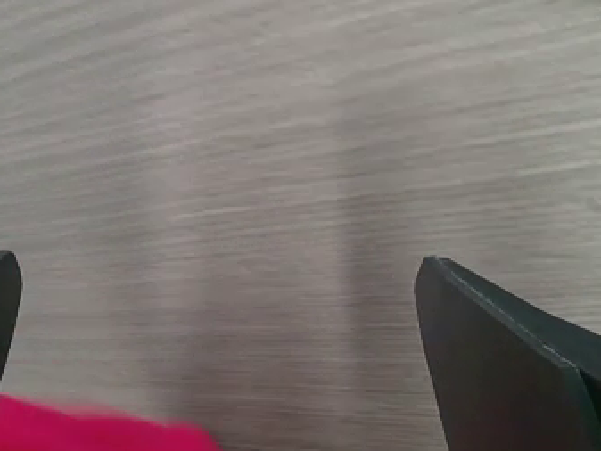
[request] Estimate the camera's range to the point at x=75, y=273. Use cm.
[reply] 35.7 cm
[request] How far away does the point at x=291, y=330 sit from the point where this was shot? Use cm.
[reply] 29.9 cm
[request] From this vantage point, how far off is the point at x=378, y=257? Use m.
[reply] 0.284 m
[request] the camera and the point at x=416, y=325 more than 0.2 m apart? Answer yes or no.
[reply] yes
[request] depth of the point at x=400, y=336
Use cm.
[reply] 27.8 cm
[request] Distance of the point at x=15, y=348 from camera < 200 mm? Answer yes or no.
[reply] no
